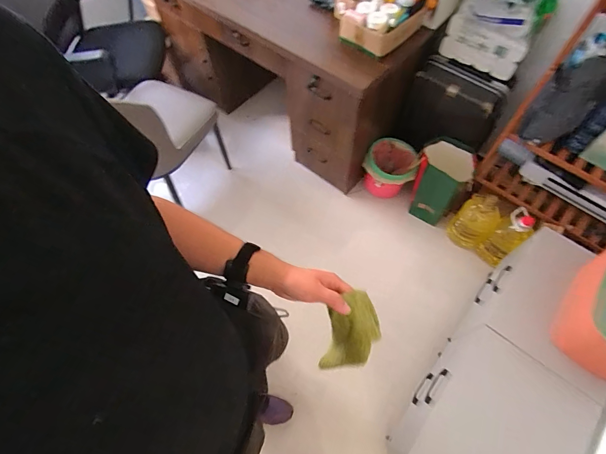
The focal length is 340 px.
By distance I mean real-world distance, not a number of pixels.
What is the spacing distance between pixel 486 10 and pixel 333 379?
164.1 centimetres

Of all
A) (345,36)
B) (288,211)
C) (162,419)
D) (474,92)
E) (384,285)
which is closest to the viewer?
(162,419)

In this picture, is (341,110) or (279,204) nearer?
(341,110)

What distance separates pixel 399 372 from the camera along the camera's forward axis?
151.5 cm

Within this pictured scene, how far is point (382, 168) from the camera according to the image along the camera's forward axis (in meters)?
1.737

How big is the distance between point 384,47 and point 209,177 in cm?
142.3

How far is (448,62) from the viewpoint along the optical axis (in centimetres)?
149.3

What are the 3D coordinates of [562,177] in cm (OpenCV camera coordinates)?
(104.0, -19.9, 135.2)

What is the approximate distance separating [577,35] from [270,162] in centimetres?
156.7

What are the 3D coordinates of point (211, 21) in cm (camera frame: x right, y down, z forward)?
(-41.1, -92.6, 152.1)

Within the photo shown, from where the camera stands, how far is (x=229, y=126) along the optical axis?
2.253 m

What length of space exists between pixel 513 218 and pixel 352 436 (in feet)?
3.744

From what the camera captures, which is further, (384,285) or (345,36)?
(384,285)

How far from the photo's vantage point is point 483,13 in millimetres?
1276

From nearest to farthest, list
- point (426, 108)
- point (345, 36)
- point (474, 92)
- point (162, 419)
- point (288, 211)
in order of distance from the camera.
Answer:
1. point (162, 419)
2. point (345, 36)
3. point (474, 92)
4. point (426, 108)
5. point (288, 211)

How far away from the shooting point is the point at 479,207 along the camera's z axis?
4.978 feet

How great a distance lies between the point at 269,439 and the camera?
143.9 centimetres

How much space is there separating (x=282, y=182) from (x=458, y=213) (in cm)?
105.1

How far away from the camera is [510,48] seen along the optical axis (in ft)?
4.271

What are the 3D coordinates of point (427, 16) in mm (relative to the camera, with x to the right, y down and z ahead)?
(504, -856, 1370)

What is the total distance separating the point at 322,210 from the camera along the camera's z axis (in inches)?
80.39

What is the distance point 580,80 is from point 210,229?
129.1 centimetres

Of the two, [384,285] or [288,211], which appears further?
[288,211]
